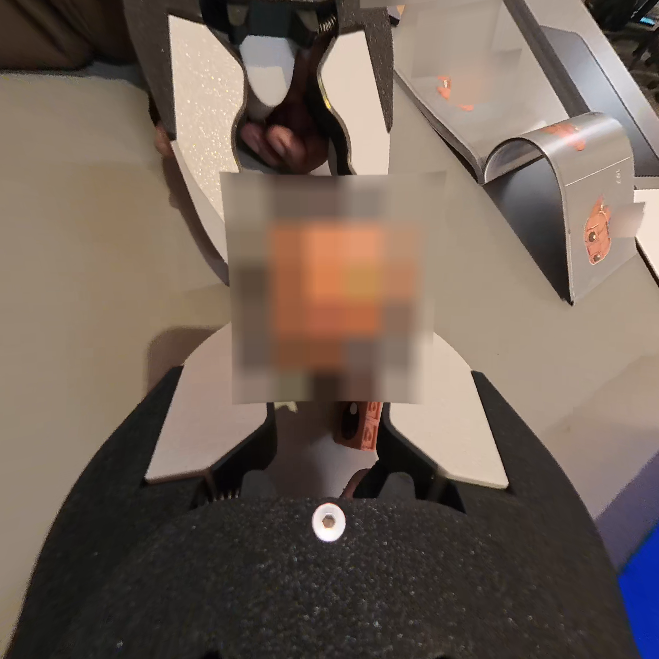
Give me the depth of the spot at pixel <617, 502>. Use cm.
approx. 19.4 centimeters

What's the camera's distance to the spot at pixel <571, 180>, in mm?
approx. 214 millimeters

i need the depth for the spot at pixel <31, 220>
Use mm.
approx. 154 millimeters

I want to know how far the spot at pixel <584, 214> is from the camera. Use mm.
approx. 226 millimeters

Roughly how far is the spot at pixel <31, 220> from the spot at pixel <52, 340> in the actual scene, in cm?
approx. 7.3 centimeters

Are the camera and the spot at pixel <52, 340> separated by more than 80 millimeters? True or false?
true

